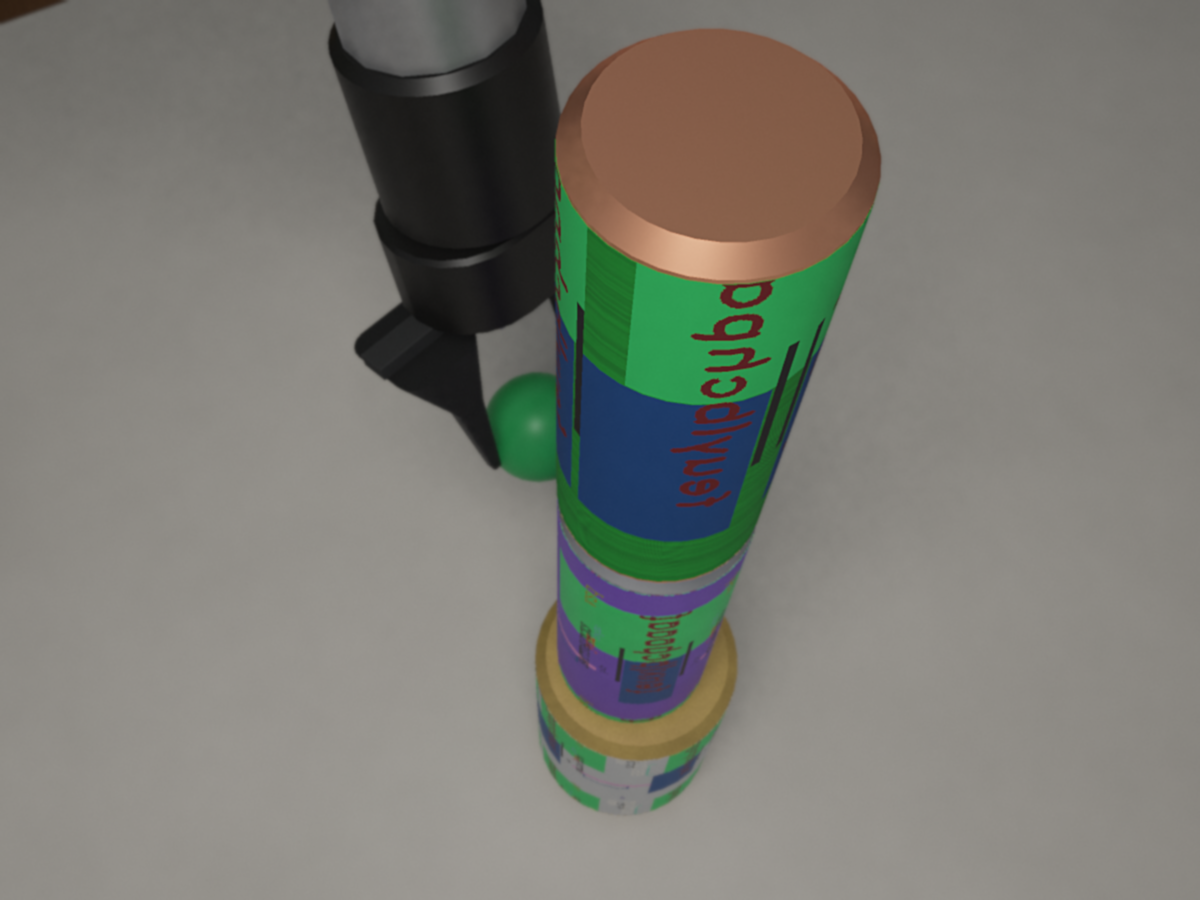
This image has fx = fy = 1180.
please estimate depth for the can located at <695, 285>
A rough figure will do. Tell me briefly. -> The can located at <695, 285> is at a depth of 18 cm.
Looking at this photo, what's the depth of the ball located at <526, 426>? A rough figure will do. Tell me briefly. -> The ball located at <526, 426> sits 44 cm from the camera.
Pixel <413, 311> is how far from the camera? A rough figure will do. Tell me briefly. -> Pixel <413, 311> has a depth from the camera of 37 cm.
whats closer to the camera pixel <649, 581> or pixel <242, 556>
Tell me briefly. -> In the comparison between pixel <649, 581> and pixel <242, 556>, the closer to the camera is pixel <649, 581>.
Is pixel <118, 193> in front of pixel <166, 595>, as seen from the camera? -> Nope.
Can you tell how far pixel <651, 704> is from the camera? A rough figure will do. Tell me briefly. -> The depth of pixel <651, 704> is 39 cm.
I'd like the distance from the camera to pixel <269, 354>. A rough figure will do. Tell me briefly. -> From the lens, pixel <269, 354> is about 61 cm away.
